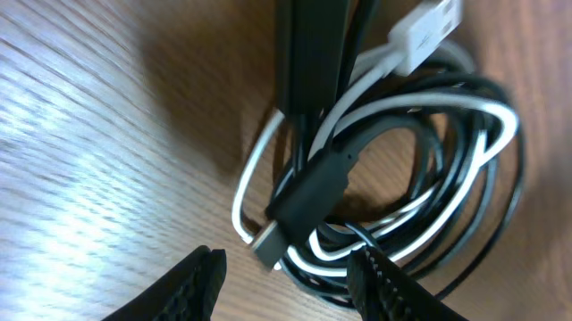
What's the left-right, up-down, front-back correction to get the jaws on the white plug @ (x=429, y=26)? Answer in a sentence.
I can touch the white plug @ (x=429, y=26) with my fingertips by moving 4.3 cm right, 7.1 cm up and 2.5 cm forward.
Give the fingertip-relative position of the black plug @ (x=307, y=196), gripper frame. Answer in a sentence.
Your fingertips get to the black plug @ (x=307, y=196) if you move the hand 0.7 cm right, 2.1 cm up and 0.8 cm forward.
